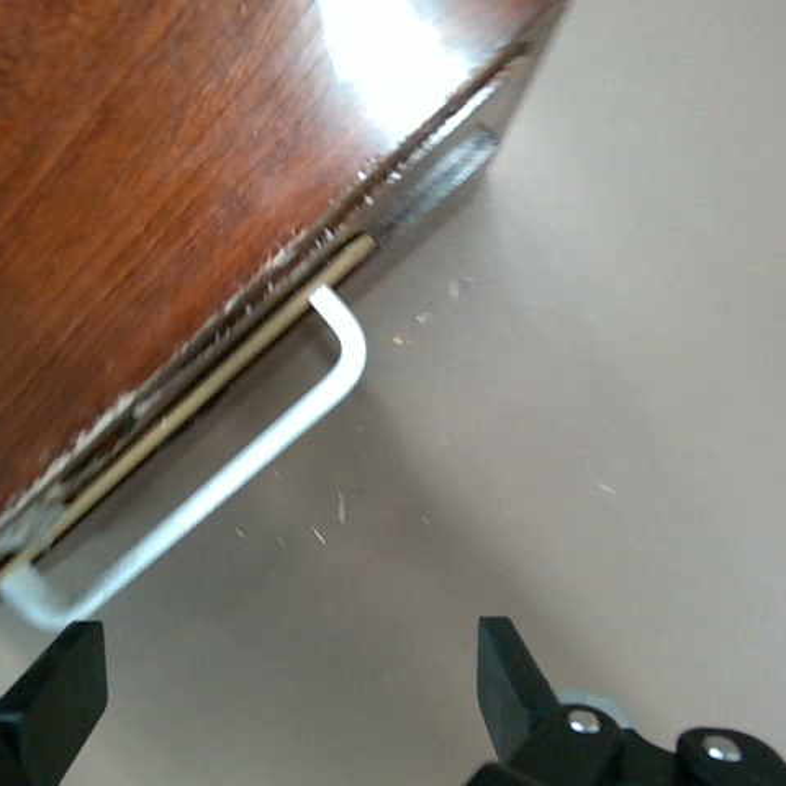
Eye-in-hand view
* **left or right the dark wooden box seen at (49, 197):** Left.
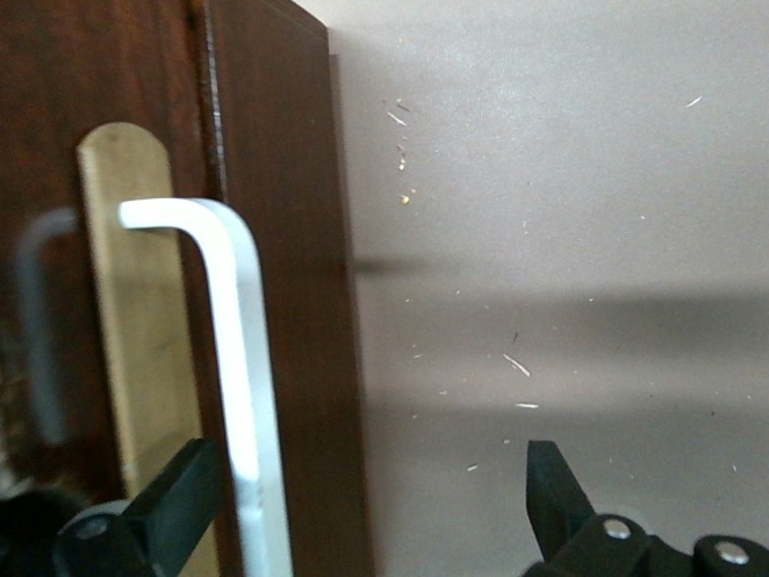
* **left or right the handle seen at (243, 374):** Left.
